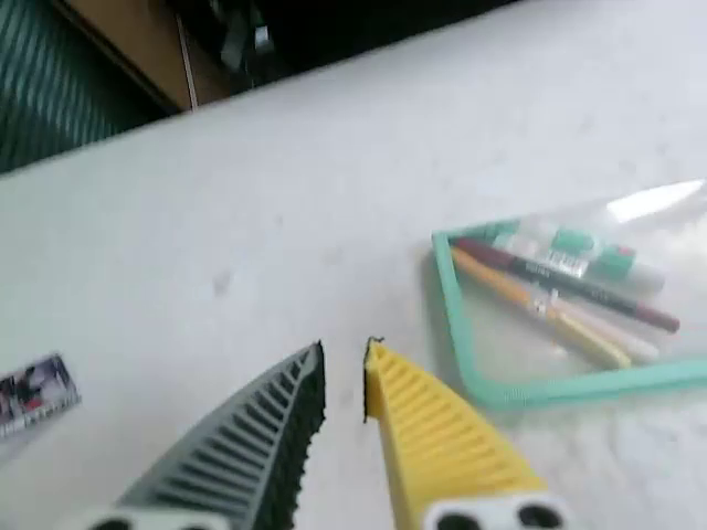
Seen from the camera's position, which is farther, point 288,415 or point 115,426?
point 115,426

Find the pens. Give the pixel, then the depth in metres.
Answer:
(562,278), 0.335 metres

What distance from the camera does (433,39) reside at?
47.6cm

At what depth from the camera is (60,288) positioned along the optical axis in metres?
0.427

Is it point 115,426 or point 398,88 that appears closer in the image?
point 115,426

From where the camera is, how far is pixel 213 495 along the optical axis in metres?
0.085

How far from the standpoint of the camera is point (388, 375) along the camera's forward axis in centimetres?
12.1

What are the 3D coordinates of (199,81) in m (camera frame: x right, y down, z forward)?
(-0.415, -0.504, 1.356)

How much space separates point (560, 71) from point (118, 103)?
3.176 feet

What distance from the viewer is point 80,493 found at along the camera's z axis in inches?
13.43

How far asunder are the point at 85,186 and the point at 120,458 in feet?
0.878

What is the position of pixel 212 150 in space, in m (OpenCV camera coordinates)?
(-0.131, -0.109, 0.469)

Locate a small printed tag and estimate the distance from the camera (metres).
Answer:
(33, 392), 0.380 metres

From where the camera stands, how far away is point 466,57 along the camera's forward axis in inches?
17.86

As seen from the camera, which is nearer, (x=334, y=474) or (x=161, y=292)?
(x=334, y=474)

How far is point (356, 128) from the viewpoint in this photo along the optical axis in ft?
1.452

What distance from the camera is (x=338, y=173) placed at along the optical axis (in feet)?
1.386

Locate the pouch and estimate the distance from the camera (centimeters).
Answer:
[552,381], 29.9 centimeters

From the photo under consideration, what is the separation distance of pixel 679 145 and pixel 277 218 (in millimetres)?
308

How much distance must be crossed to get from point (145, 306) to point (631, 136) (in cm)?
39.7
